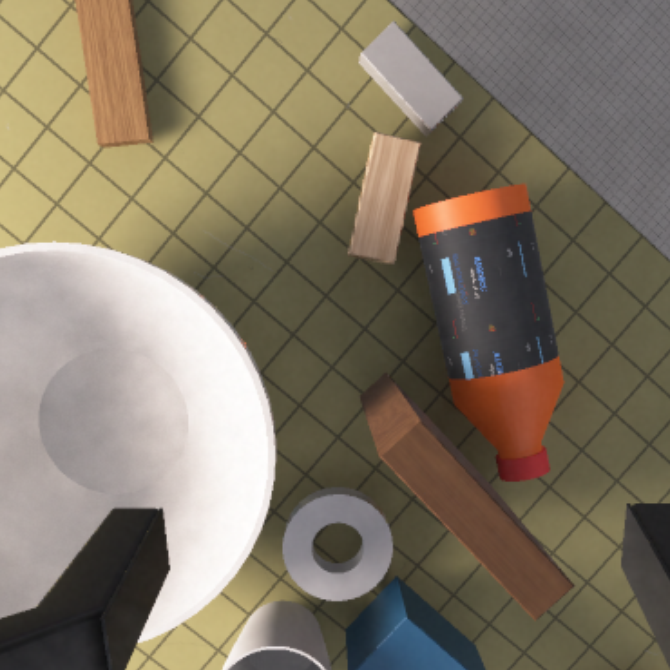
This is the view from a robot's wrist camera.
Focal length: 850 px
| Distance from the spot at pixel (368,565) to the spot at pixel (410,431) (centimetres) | 19.9 cm |
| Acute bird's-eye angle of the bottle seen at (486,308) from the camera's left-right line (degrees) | 77 degrees |
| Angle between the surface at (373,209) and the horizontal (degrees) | 0 degrees |
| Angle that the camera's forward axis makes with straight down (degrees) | 4 degrees |
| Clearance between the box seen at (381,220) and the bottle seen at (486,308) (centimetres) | 0.4 cm |
